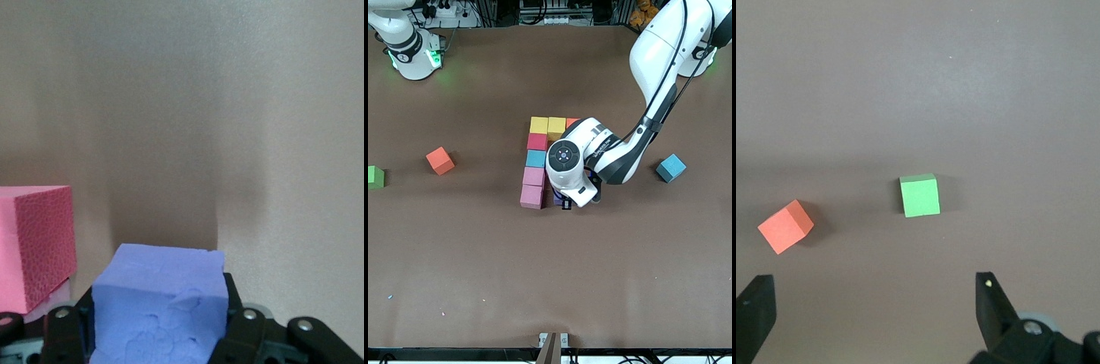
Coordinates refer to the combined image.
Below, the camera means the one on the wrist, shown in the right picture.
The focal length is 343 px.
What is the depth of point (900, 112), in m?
0.607
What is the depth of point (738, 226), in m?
0.635
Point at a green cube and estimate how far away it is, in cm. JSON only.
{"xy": [919, 196], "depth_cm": 56.4}
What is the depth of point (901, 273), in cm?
64.2
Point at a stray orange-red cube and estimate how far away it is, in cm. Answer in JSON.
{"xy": [785, 226], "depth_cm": 57.9}
